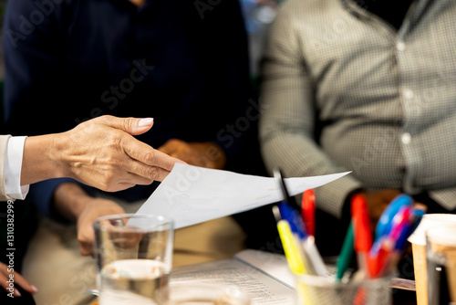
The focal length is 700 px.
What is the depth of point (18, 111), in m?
1.31
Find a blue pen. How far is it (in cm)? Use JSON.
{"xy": [390, 214], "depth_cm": 71.5}
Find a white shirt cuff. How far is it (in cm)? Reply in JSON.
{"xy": [15, 168], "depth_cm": 97.0}
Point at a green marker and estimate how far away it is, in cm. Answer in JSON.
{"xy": [346, 253], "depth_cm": 71.8}
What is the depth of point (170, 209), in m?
0.93
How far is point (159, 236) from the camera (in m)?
0.78
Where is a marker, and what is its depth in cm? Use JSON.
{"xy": [361, 231], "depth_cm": 69.2}
